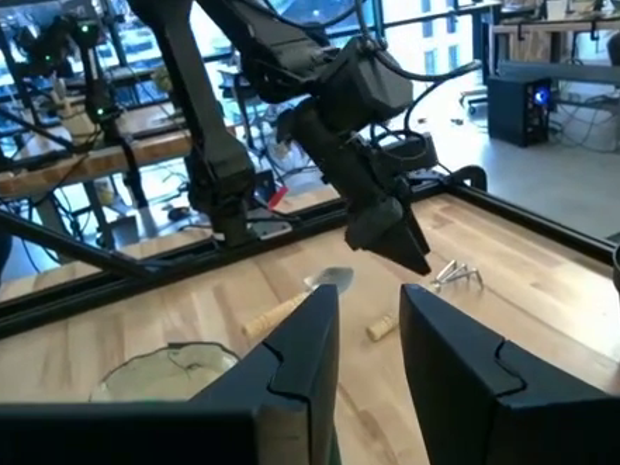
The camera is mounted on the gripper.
Find the depth of pixel (371, 273).
[a] 0.591 metres
[b] 1.078 metres
[c] 0.324 metres
[d] 0.178 metres

[a]

I'm wondering how far pixel (371, 273) is from pixel (18, 315).
[a] 0.467 metres
[b] 0.727 metres

[a]

Report the depth value at pixel (415, 253).
[a] 0.643 metres
[b] 0.456 metres

[b]

Distance from camera to pixel (18, 315) minus distance to pixel (591, 328): what is it?
[a] 0.098 metres
[b] 0.190 metres

[b]

